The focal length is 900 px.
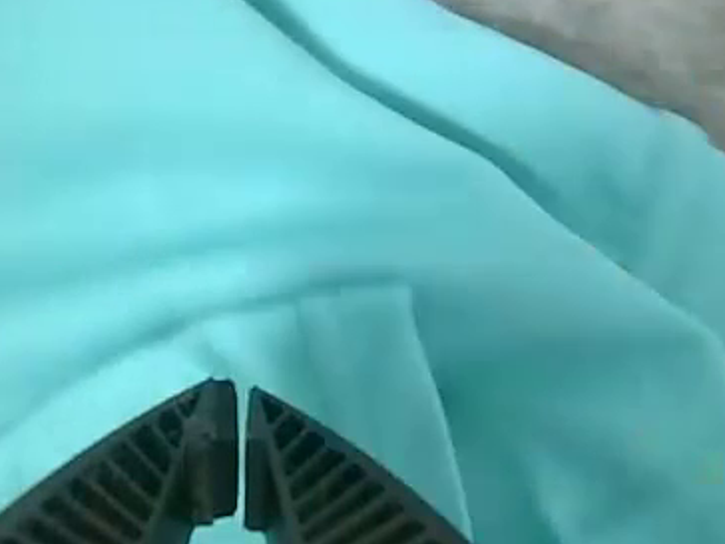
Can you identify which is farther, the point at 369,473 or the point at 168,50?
the point at 168,50

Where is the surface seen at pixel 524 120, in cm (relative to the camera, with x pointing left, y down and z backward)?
(-2.8, -2.6, -15.9)

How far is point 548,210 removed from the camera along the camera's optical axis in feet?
0.525

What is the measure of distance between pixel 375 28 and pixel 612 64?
0.164 ft

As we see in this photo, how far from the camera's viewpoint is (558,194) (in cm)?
16.0

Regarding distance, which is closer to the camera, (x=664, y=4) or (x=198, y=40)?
(x=198, y=40)

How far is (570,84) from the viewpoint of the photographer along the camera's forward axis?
0.159 metres

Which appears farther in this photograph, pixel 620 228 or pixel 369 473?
pixel 620 228

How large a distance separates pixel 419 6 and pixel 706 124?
63 millimetres

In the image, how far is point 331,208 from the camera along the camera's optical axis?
15.1cm

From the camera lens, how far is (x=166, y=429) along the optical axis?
0.122 meters

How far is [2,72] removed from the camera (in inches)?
5.60

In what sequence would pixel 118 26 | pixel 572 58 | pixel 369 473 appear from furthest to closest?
pixel 572 58, pixel 118 26, pixel 369 473

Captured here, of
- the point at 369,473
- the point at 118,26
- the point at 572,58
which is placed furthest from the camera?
the point at 572,58

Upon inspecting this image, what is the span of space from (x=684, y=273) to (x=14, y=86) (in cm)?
12.0

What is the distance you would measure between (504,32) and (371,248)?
0.175 feet

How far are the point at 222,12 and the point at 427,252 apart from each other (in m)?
0.052

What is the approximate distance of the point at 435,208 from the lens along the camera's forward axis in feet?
0.499

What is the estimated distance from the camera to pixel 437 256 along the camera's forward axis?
0.152 m

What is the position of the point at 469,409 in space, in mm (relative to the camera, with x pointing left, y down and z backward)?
(-18, 24, -157)

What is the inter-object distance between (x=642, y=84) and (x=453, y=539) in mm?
111

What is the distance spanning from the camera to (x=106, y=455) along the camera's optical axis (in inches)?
4.33

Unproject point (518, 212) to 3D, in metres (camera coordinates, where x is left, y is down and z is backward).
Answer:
(-0.026, -0.010, -0.152)
